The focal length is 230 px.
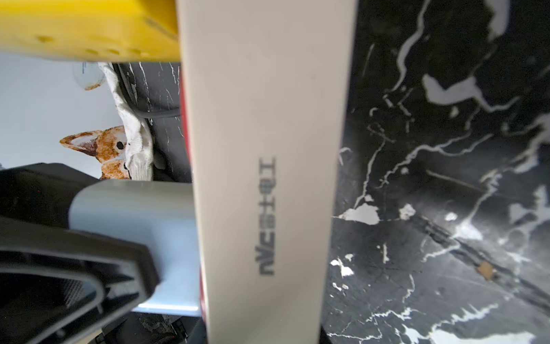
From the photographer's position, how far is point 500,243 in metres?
0.084

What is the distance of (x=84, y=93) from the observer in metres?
0.385

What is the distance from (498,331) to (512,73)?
3.60 inches

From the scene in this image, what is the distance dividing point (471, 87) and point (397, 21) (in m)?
0.031

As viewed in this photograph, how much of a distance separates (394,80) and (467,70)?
0.021 m

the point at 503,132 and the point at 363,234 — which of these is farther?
the point at 363,234

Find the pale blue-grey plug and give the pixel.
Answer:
(142, 226)

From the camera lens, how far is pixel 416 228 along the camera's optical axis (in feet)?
0.338

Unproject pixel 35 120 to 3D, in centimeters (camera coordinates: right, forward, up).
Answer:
(-38.8, 35.1, 7.8)

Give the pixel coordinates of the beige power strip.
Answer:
[269, 138]

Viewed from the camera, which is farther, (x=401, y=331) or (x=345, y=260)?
(x=345, y=260)

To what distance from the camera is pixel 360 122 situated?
0.105m

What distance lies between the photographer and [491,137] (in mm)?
77

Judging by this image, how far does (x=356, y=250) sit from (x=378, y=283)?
20 millimetres

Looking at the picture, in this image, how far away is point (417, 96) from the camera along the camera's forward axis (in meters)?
0.087

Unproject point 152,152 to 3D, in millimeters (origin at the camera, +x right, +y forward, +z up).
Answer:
(-169, 307, 24)

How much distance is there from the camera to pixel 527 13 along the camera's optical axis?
65 mm

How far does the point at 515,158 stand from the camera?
0.246ft

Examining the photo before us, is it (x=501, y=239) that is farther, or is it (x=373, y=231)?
(x=373, y=231)
